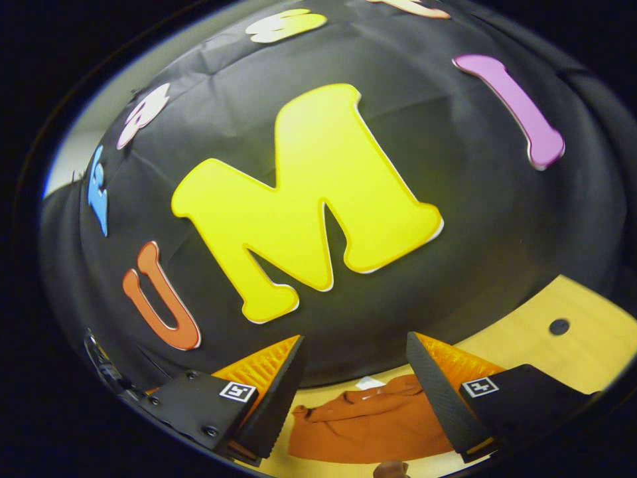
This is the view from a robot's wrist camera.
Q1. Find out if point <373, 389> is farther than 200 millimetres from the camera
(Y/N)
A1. Y

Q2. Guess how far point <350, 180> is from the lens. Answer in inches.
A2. 10.6 inches

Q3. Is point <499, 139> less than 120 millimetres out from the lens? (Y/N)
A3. N

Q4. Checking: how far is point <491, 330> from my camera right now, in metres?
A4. 0.347 metres

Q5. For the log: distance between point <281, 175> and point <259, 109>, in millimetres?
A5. 144 millimetres

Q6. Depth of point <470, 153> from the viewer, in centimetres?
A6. 23.1 centimetres

